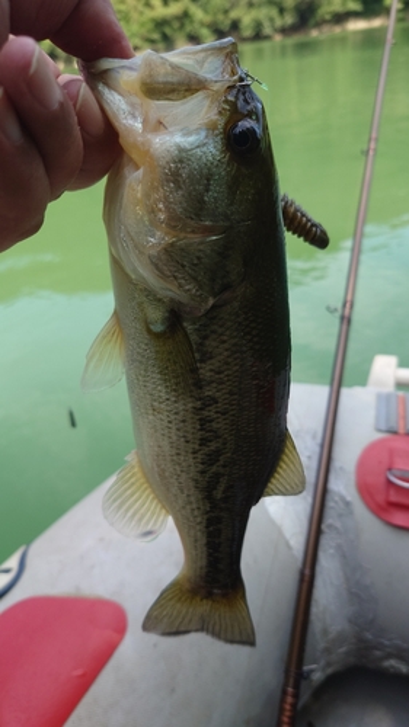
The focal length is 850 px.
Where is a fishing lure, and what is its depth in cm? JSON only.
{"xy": [303, 224], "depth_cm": 37.7}
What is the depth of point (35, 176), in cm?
32.4
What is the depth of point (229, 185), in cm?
34.7
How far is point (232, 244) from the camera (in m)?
0.35
